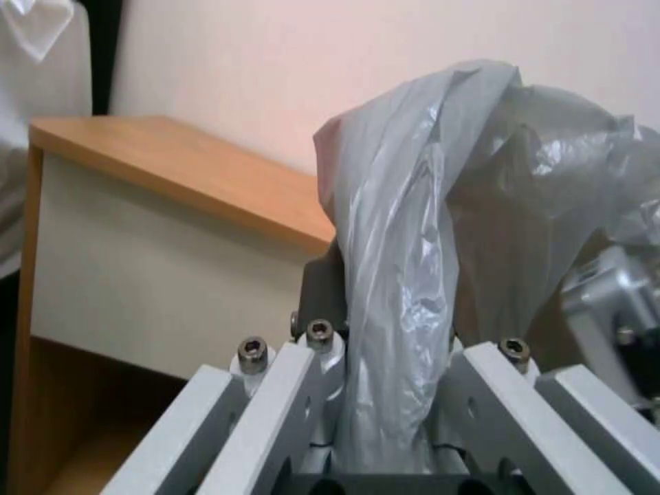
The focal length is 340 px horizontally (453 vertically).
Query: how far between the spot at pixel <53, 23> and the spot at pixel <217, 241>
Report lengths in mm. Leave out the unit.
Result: 277
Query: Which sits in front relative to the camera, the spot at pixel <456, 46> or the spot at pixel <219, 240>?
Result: spot at pixel <219, 240>
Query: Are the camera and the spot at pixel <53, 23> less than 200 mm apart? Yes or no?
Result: No
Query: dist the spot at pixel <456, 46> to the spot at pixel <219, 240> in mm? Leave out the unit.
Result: 544
